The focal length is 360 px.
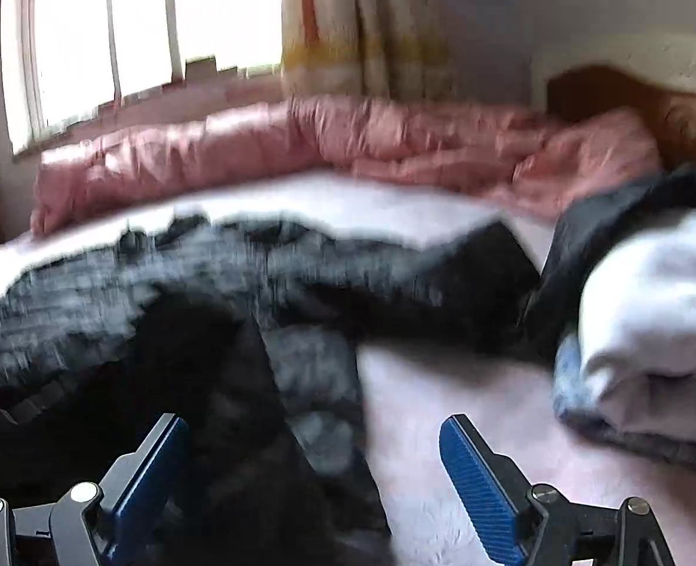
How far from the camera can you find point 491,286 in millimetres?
272

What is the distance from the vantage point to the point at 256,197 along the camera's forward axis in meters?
0.799

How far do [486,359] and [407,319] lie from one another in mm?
70

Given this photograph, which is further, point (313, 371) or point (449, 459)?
point (313, 371)

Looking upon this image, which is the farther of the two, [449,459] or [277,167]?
[277,167]

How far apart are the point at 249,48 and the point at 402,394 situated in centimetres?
144.7

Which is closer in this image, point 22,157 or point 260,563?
point 260,563

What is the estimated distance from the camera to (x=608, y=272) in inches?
7.53

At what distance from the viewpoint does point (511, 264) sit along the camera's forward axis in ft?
0.997

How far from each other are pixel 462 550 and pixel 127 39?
5.830 ft

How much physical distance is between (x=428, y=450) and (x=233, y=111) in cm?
121.2

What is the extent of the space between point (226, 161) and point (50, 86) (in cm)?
118.7

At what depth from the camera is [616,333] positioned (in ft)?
0.522

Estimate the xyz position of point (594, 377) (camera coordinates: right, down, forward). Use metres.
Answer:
(0.137, 0.047, 0.161)

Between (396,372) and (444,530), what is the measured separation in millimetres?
128

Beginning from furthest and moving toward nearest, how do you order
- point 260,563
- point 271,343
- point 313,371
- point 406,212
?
point 406,212, point 271,343, point 313,371, point 260,563

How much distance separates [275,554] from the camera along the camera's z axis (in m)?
0.104

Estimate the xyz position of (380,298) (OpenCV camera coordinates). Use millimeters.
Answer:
(25, 12, 277)

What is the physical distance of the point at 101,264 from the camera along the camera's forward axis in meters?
0.439

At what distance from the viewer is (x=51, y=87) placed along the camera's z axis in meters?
1.070

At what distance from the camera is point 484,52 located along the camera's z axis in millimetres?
1148

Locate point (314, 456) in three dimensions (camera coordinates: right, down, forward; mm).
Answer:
(-16, 87, 168)

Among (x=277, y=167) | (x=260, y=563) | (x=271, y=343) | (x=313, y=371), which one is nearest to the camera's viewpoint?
(x=260, y=563)
